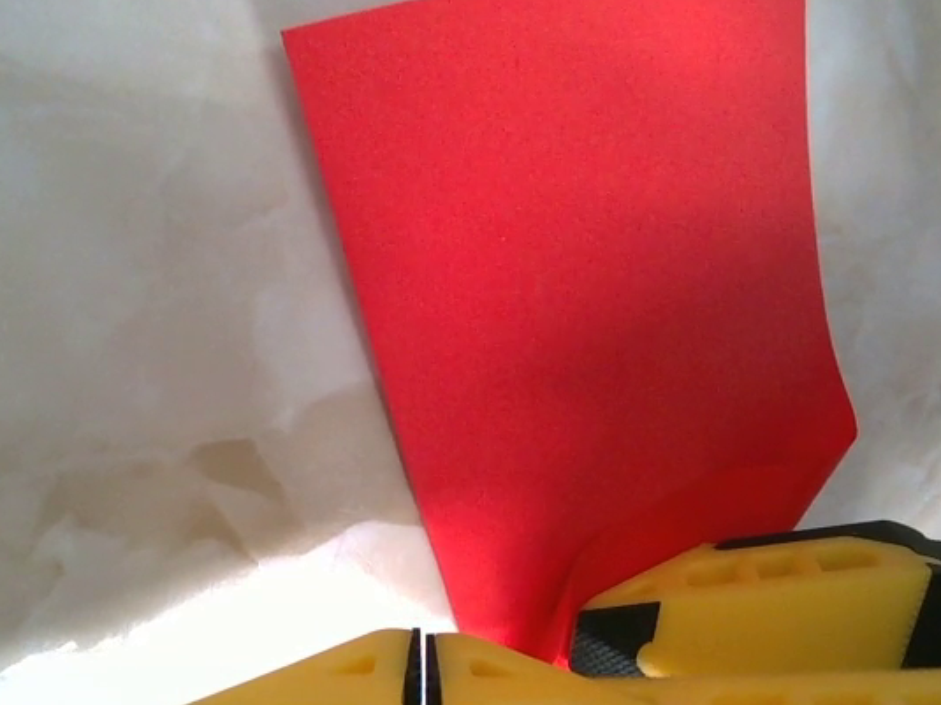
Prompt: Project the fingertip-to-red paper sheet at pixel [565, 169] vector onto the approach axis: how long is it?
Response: Around 51 mm forward.

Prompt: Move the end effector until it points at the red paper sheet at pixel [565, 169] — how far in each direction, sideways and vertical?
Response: Needs 23 mm to the right and 58 mm up to point at the red paper sheet at pixel [565, 169].

